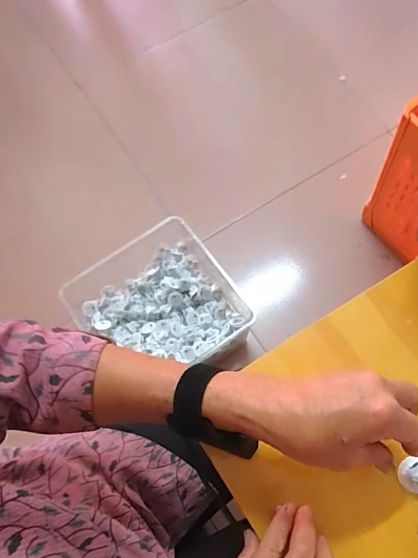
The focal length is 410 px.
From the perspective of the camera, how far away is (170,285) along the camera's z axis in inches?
37.24

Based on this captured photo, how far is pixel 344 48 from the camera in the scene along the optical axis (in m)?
1.652

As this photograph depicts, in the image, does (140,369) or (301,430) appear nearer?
(301,430)

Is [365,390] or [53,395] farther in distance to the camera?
[53,395]

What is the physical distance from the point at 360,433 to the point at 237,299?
2.094 feet

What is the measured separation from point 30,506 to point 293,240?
94.7cm

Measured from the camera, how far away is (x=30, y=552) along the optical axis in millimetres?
252

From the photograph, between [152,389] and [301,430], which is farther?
[152,389]

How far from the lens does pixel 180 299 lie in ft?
3.080

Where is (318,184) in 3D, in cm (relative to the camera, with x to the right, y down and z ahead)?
(29.0, -21.9, 112.8)

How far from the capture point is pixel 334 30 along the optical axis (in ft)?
5.161

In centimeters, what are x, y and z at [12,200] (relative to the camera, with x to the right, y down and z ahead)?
(-69.0, -23.5, 168.8)

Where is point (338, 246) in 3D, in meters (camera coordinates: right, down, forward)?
(0.338, -0.067, 1.077)

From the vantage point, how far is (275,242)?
1.130 m

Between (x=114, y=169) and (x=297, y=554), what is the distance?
1.515 metres

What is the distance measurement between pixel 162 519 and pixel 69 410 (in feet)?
0.697

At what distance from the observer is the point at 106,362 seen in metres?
0.303

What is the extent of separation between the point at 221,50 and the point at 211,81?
0.106m

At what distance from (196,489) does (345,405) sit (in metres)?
0.272

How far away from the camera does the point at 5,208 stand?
1.663m

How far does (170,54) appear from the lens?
1618 mm
